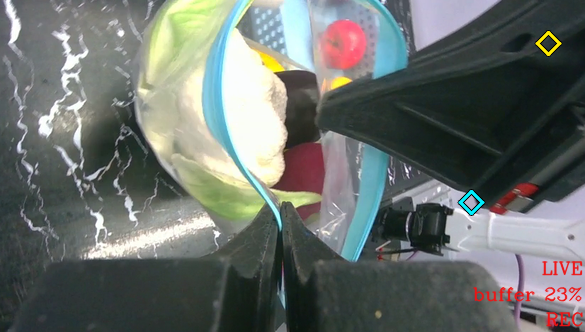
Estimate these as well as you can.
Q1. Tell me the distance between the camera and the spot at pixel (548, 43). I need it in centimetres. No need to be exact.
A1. 10

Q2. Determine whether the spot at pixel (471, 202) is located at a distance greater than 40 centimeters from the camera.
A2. yes

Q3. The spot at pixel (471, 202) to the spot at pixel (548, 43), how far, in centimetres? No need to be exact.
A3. 80

